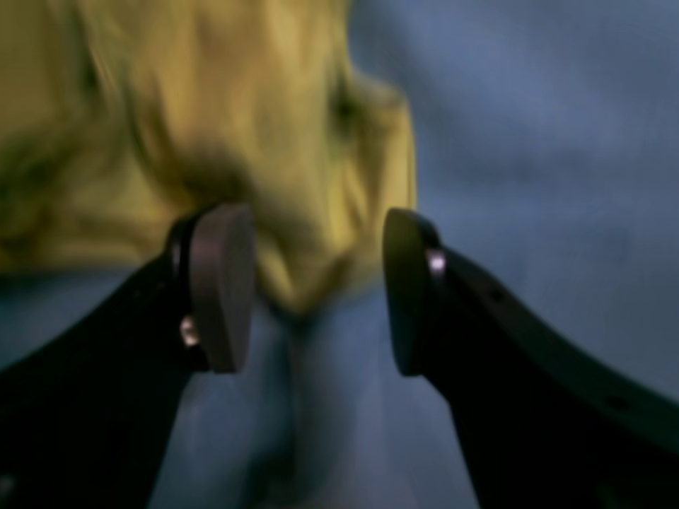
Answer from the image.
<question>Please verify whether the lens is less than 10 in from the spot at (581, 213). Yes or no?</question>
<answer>yes</answer>
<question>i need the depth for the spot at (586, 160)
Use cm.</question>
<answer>14.7 cm</answer>
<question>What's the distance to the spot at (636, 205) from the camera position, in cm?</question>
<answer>14.4 cm</answer>
